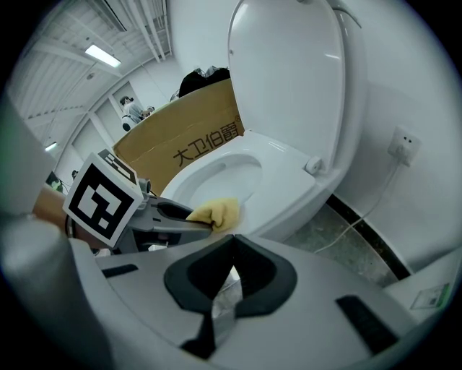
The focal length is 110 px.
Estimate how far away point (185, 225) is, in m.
0.143
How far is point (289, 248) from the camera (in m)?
0.071
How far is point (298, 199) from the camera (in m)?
0.177
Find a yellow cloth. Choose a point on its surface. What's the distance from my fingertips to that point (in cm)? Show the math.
Where the fingertips would meet: pixel (227, 234), depth: about 10.7 cm
Yellow cloth: pixel (220, 214), depth: about 16.6 cm
Forward = object depth - fingertip depth = 16.6 - 10.7 = 5.9 cm
Right of the fingertips: about -1.4 cm
Down from the fingertips: about -0.4 cm
Distance = sqrt(forward^2 + right^2 + down^2) = sqrt(5.9^2 + (-1.4)^2 + (-0.4)^2) = 6.1 cm
